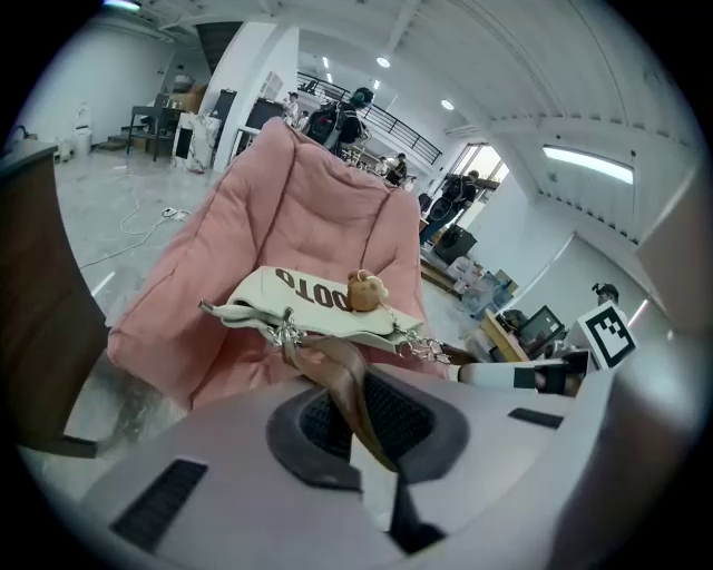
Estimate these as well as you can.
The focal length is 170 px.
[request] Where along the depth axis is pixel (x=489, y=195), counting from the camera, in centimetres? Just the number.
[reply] 355.9
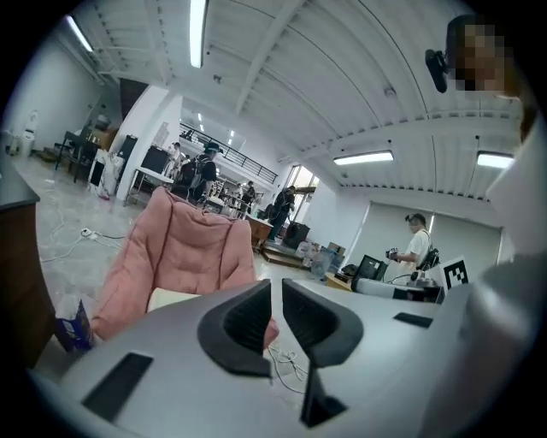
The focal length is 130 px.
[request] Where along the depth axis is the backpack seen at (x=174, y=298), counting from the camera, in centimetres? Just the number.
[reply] 38.0
